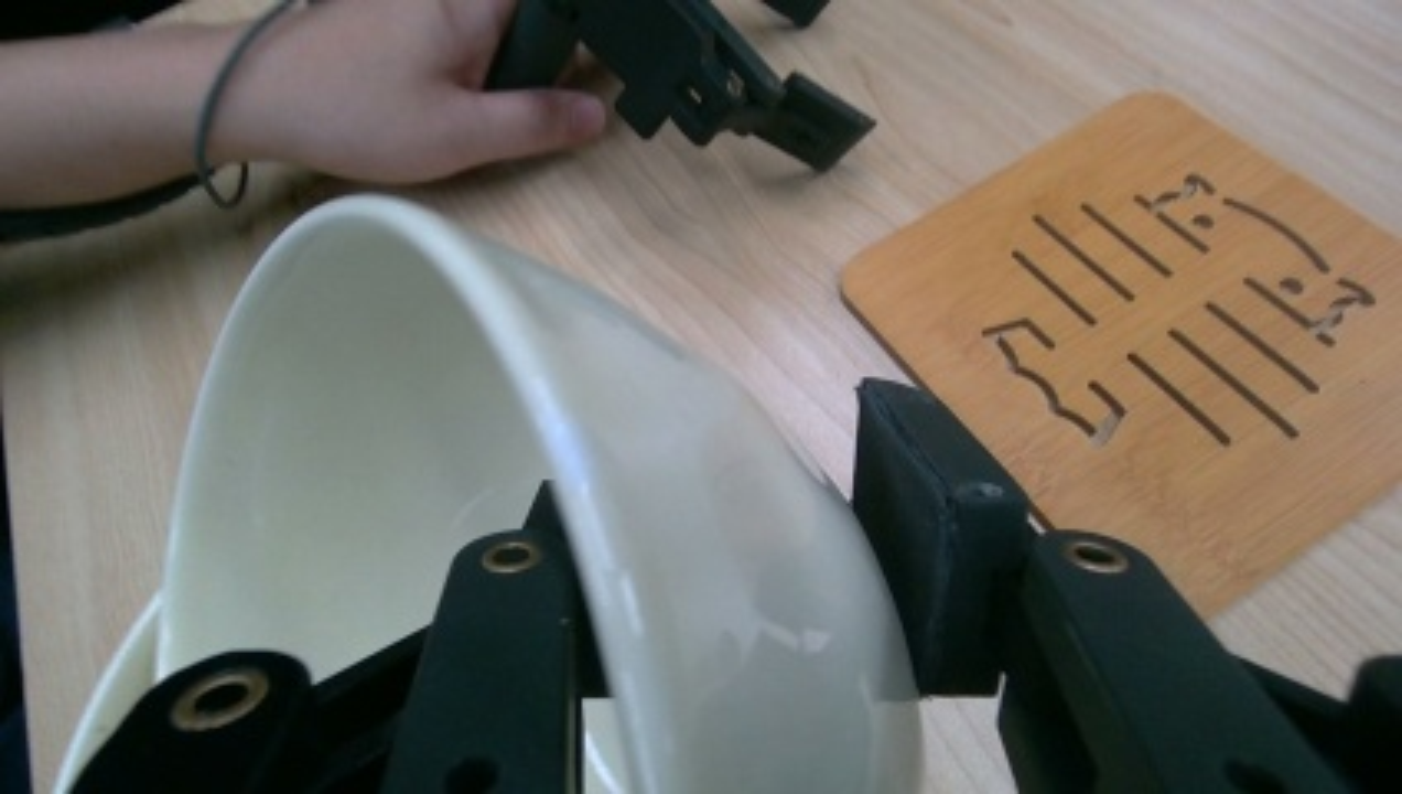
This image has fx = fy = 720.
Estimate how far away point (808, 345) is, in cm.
23.0
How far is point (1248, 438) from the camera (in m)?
0.191
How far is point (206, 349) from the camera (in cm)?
27.2
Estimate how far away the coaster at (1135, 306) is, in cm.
20.7
